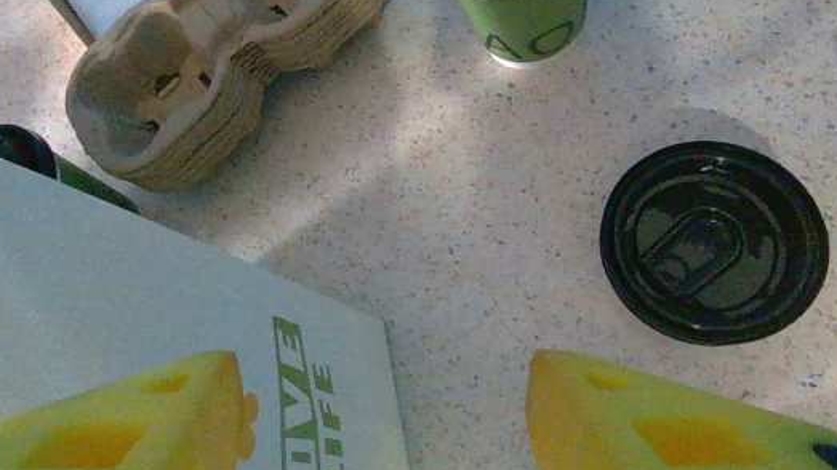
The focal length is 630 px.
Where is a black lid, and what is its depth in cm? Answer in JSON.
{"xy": [714, 243], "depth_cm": 28.7}
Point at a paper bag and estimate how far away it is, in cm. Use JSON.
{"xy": [74, 294], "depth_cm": 14.6}
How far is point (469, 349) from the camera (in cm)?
33.0
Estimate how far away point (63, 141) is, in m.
0.485
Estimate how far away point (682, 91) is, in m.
0.342
